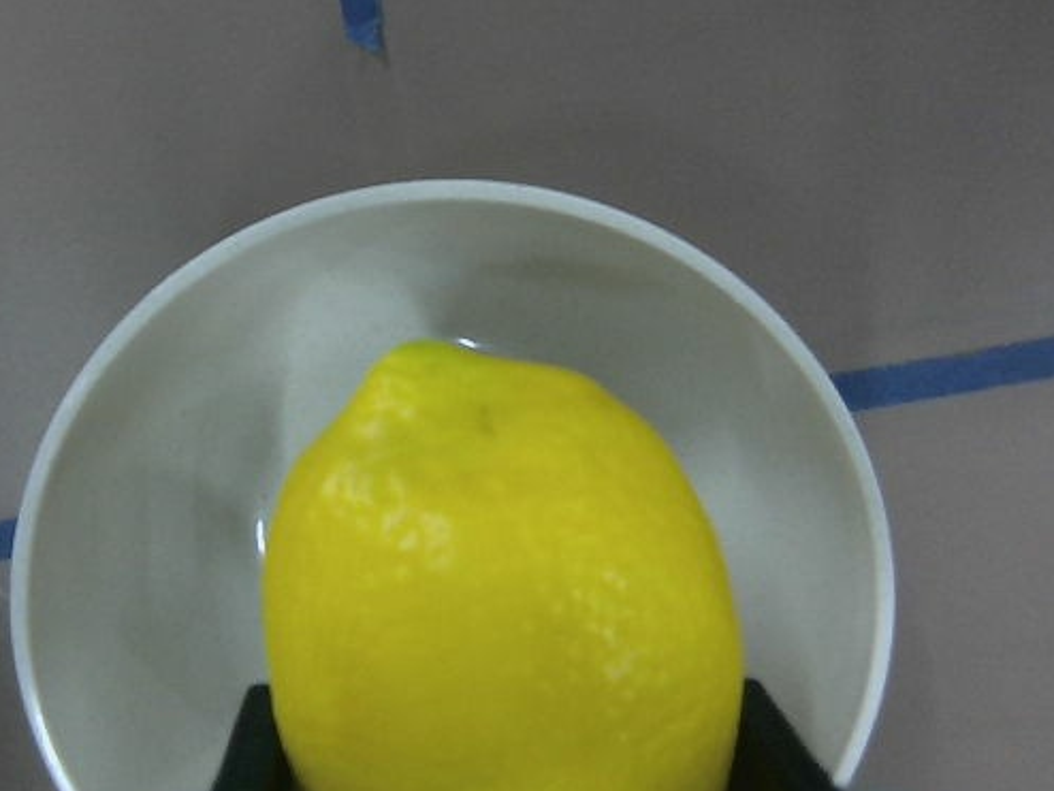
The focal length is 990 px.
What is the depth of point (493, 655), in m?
0.117
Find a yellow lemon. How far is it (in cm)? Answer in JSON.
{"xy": [500, 630], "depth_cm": 11.7}
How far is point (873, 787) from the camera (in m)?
0.250
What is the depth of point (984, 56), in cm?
22.2
